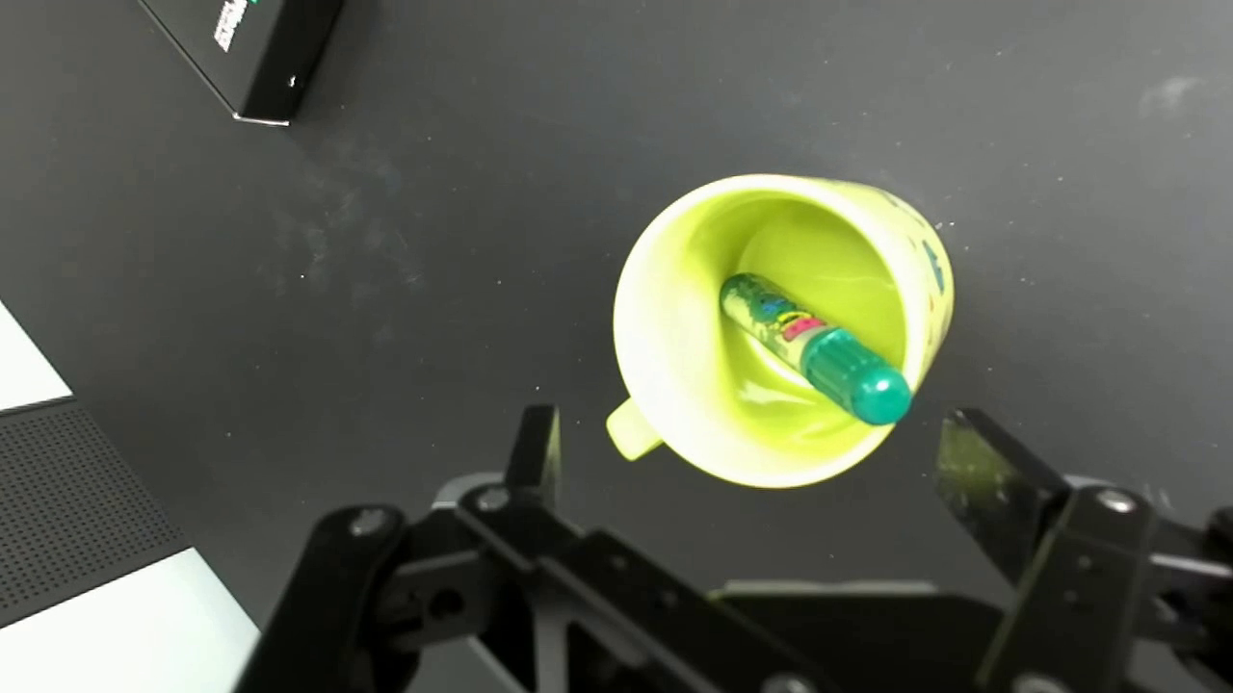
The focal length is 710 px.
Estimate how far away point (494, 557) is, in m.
0.104
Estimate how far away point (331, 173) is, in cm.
40.3
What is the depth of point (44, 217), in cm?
58.2
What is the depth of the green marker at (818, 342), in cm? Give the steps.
True span ≈ 1.6 cm
Opposite edges: (797, 372), (832, 325)
Span in the image = √((832 - 797)² + (372 - 325)²) = 59 px
Distance = focal length · true span / span in the image = 710 · 1.6 / 59 = 19.3 cm
